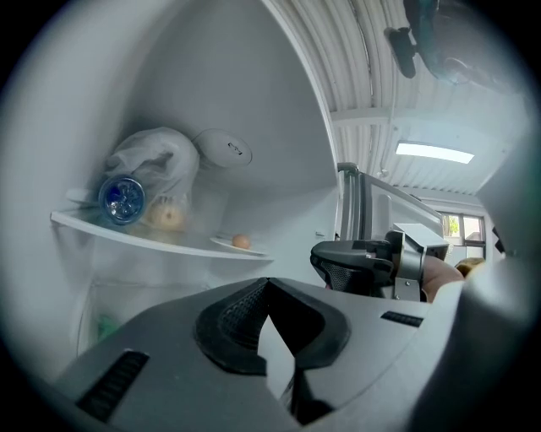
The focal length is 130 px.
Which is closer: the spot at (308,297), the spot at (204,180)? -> the spot at (308,297)
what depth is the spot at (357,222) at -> about 10.3 inches
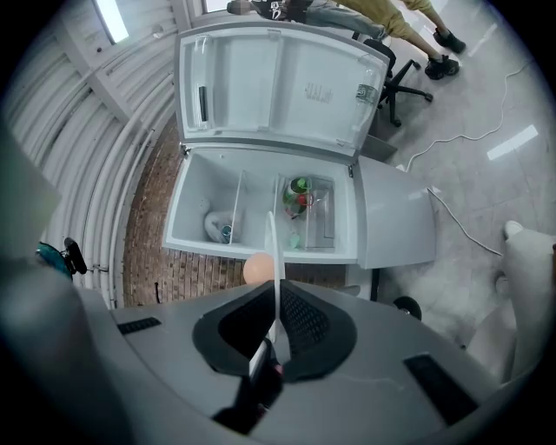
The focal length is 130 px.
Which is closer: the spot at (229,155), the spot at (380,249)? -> the spot at (380,249)
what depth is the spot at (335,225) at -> about 25.1 inches
